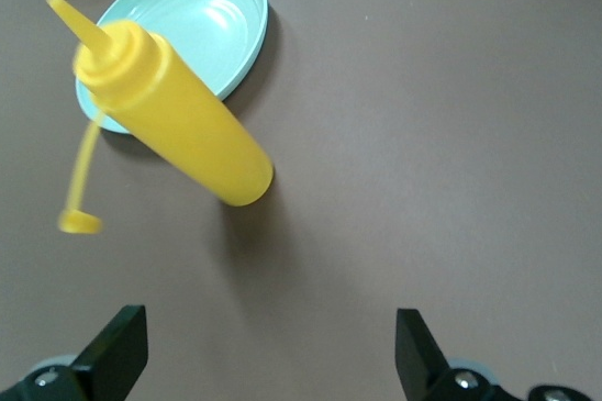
Annotating this image, I draw a line starting at the gripper and ending at the yellow squeeze bottle seen at <141, 84>. Does it head right or left?
Answer:
left
Suppose the left side of the image were blacked out. Would the part of the mint-green plate seen at <204, 1> be hidden?
Answer:
yes
To push the yellow squeeze bottle seen at <141, 84> off the farther of the photo's left and right edges, which side of it do I poke, right or left?
Answer:
left
